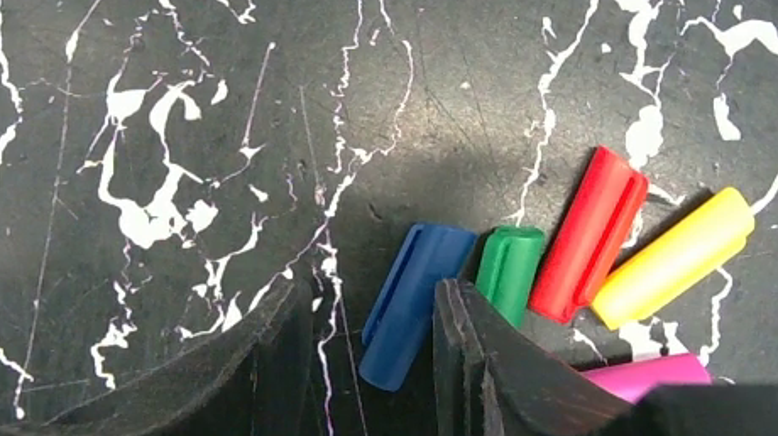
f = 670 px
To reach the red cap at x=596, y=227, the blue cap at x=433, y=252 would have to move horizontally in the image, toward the right.
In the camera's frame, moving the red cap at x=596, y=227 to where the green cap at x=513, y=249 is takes 0.7 inches left, 0.2 inches down and 0.0 inches forward.
